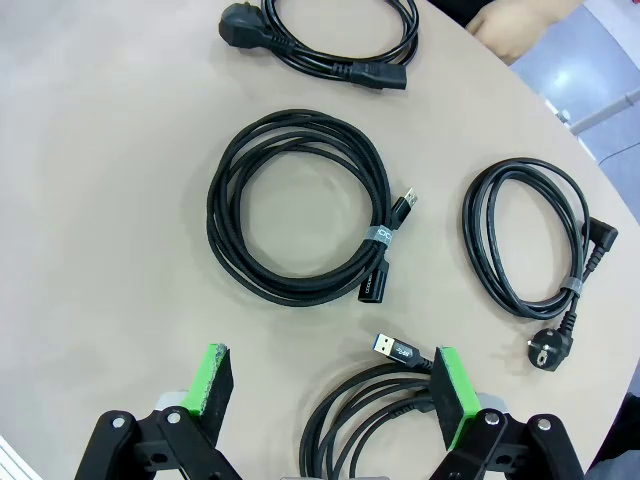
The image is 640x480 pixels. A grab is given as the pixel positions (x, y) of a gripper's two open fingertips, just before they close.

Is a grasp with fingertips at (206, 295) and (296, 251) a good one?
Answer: Yes

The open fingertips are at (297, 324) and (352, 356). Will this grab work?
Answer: No

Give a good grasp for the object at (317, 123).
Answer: [[348, 232], [400, 264]]

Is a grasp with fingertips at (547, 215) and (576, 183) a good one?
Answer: Yes

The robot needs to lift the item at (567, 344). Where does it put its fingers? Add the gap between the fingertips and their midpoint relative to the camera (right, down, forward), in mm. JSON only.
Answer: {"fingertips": [[552, 272], [580, 307]], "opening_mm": 55, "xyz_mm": [238, 42, 292]}

